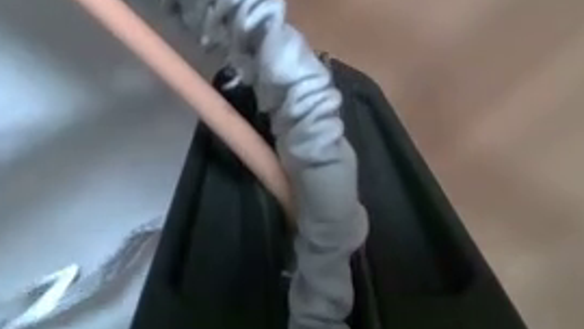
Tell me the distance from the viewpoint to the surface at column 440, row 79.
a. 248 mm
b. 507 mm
b
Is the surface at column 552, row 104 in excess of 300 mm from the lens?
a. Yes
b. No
a
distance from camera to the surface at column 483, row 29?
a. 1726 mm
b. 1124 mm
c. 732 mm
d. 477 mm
d
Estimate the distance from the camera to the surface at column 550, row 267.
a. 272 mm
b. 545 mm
b
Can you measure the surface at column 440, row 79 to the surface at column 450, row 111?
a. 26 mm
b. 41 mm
a
